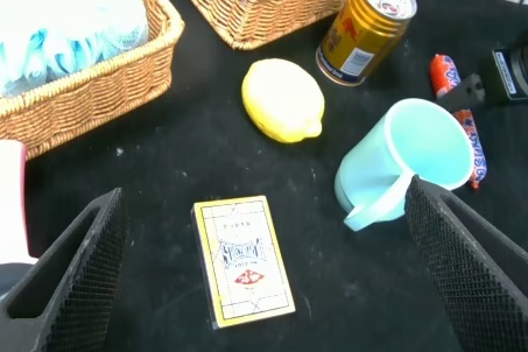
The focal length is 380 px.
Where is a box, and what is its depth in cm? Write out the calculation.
Location: (244, 259)
Edge pixels: (232, 198), (255, 321)
Span in pixels = sqrt((255 - 232)^2 + (321 - 198)^2) = 125 px
Real span: about 9.8 cm
Distance from the camera = focal length * real span / span in pixels = 380 * 9.8 / 125 = 29.8 cm
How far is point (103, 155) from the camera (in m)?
0.314
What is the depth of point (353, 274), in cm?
32.8
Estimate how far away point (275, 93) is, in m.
0.327
